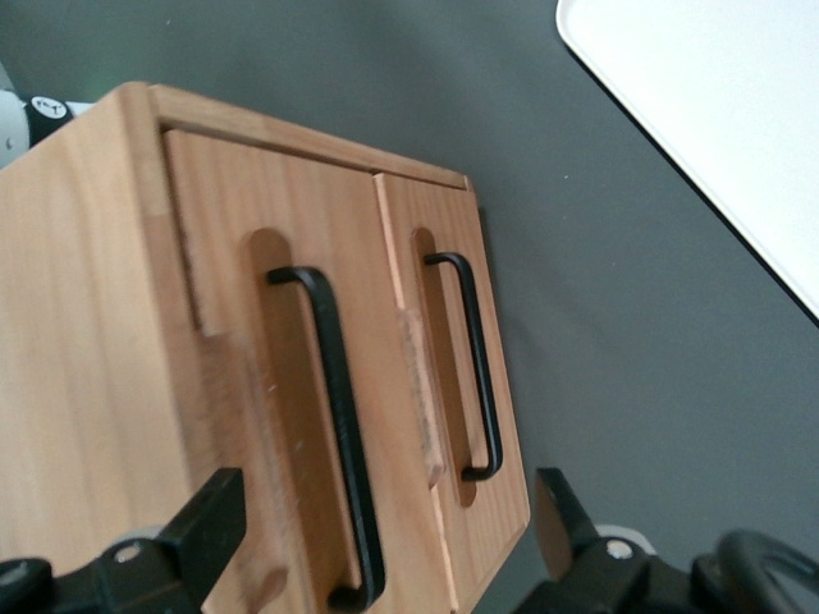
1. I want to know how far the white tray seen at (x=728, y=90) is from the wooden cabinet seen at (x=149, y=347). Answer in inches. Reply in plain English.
Close to 16.4 inches.
